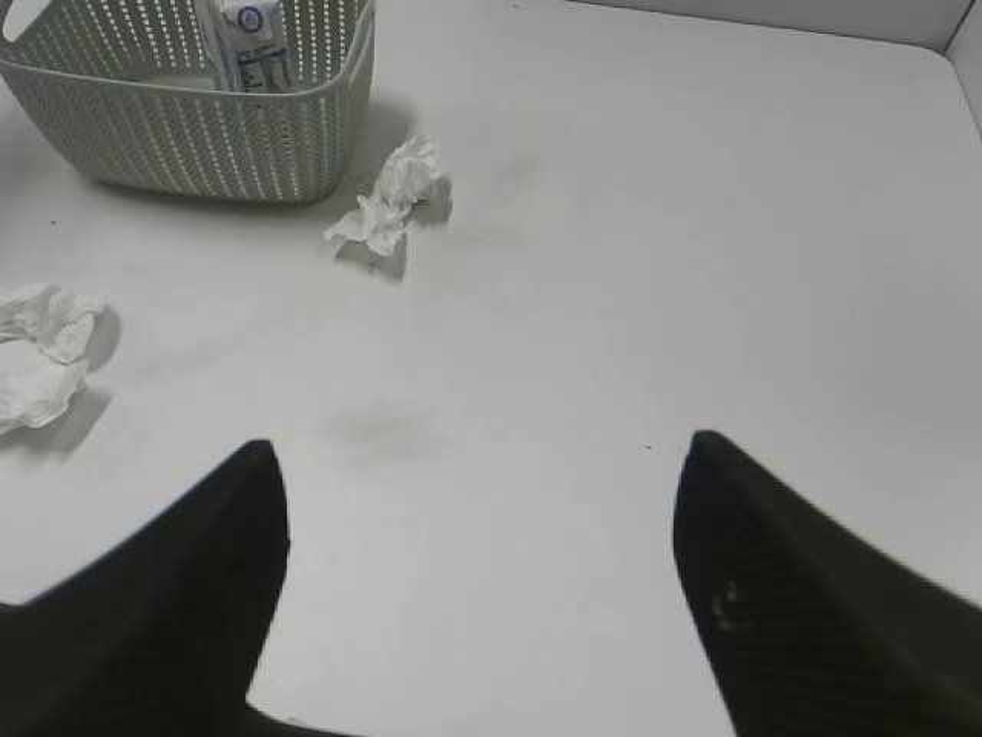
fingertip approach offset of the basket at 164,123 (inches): 13
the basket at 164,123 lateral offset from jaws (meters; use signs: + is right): -0.17
